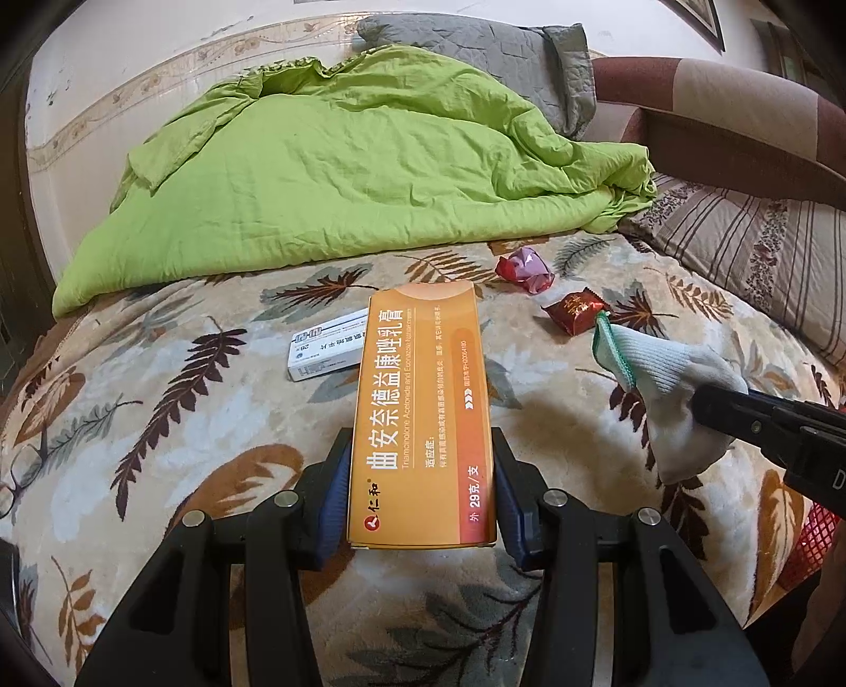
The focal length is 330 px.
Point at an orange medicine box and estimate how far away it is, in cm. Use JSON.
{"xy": [424, 421], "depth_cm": 10.6}
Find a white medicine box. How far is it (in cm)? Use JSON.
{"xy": [323, 344], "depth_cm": 25.7}
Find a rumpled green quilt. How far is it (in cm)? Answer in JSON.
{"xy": [345, 173], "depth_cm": 47.3}
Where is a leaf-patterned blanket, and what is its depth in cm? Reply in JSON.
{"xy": [185, 412], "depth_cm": 21.3}
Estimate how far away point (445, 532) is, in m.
0.085
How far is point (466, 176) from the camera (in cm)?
54.3
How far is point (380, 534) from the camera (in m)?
0.085
